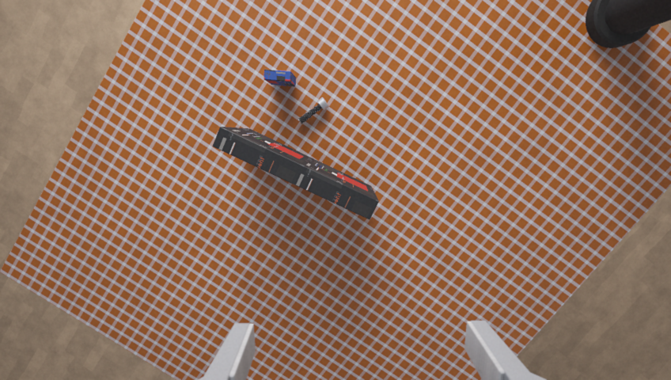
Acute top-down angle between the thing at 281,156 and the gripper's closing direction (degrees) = 26
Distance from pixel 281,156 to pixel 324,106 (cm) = 14.2
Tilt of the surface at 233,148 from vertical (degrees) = 90
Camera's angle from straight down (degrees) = 10
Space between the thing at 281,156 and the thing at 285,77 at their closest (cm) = 7.9
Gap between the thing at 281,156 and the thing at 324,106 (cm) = 4.4
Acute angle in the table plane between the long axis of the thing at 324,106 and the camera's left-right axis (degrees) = 36
